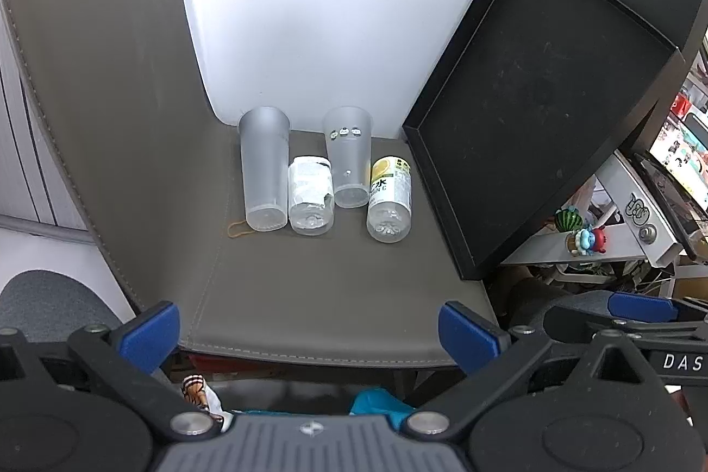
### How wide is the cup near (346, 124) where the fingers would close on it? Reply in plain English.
To fit around the cup near (346, 124), the fingers should spread 6.4 cm.

